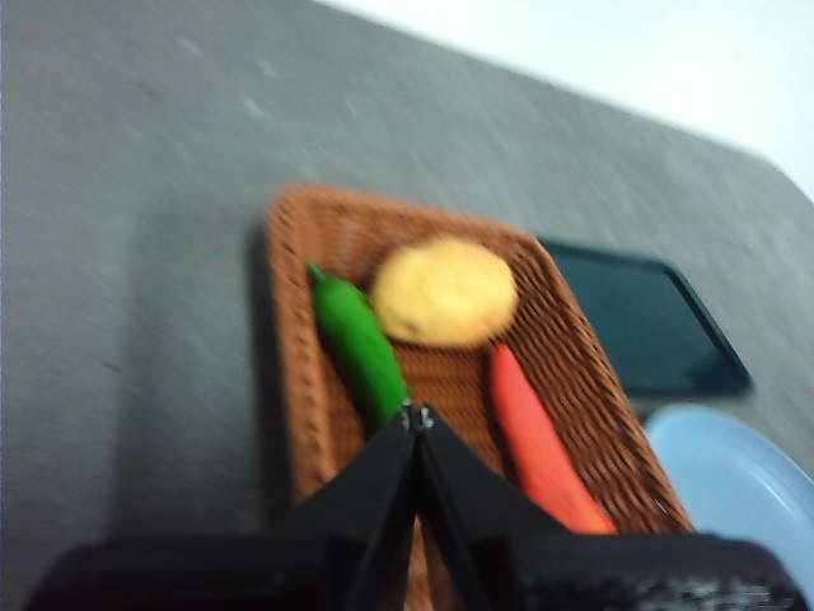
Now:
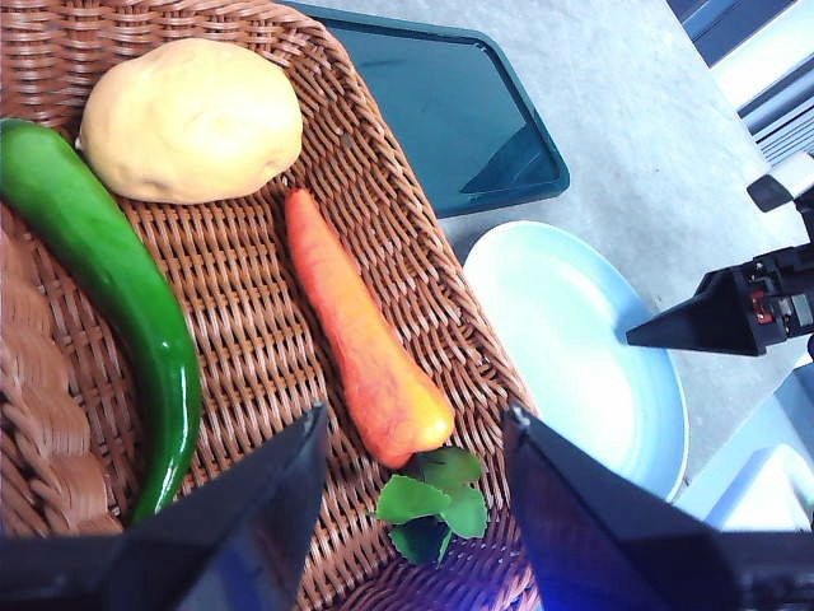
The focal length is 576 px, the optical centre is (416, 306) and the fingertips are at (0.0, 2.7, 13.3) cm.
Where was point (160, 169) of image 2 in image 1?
[418, 317]
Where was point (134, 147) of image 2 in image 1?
[405, 299]
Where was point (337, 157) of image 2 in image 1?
[538, 332]
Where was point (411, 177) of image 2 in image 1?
[598, 347]
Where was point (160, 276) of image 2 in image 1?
[406, 386]
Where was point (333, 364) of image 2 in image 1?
[518, 484]
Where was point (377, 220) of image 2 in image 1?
[566, 381]
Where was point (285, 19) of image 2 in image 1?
[509, 233]
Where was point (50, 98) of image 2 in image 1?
[352, 267]
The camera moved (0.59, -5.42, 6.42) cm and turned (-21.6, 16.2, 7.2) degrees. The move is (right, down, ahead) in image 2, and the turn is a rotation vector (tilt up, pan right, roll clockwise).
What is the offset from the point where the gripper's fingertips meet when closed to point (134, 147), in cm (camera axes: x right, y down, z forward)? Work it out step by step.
In image 1: (405, 299)
Lens distortion: small
Without the rotation = (405, 299) rotated by (21.6, -16.2, -7.2) degrees = (211, 76)
Disparity in x = 211 - 134 = 77 px
Pixels from centre = 211 - 416 = -205 px
Depth = (focal length * move right - pixels from centre * move ahead) / disparity = (576 * 0.59 - (-205) * 6.42) / 77 = (339.84 - (-1316.1)) / 77 = 1655.94 / 77 = 21.5 cm
Right of the camera = (x - centre x) * depth / focal length = (134 - 416) * 21.5 / 576 = -10.5 cm
Down from the camera = (y - centre y) * depth / focal length = (147 - 306) * 21.5 / 576 = -5.9 cm
From the fingertips = (right, down, depth) - fingertips = (-10.5, -5.9, 21.5) - (0.0, 2.7, 13.3) = (-10.5, -8.6, 8.2) cm
Is that point where the fingertips would close? no
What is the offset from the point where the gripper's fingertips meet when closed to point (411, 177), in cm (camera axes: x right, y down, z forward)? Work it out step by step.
In image 1: (598, 347)
Lens distortion: small
Without the rotation = (598, 347) rotated by (21.6, -16.2, -7.2) degrees = (422, 113)
Disparity in y = 113 - 177 = -64 px
Pixels from centre = 113 - 306 = -193 px
Depth = (focal length * move down - pixels from centre * move ahead) / disparity = (576 * (-5.42) - (-193) * 6.42) / (-64) = (-3121.92 - (-1239.06)) / (-64) = -1882.86 / (-64) = 29.4 cm
Right of the camera = (x - centre x) * depth / focal length = (411 - 416) * 29.4 / 576 = -0.3 cm
Down from the camera = (y - centre y) * depth / focal length = (177 - 306) * 29.4 / 576 = -6.6 cm
From the fingertips = (right, down, depth) - fingertips = (-0.3, -6.6, 29.4) - (0.0, 2.7, 13.3) = (-0.3, -9.3, 16.1) cm
Is that point where the fingertips would close? no
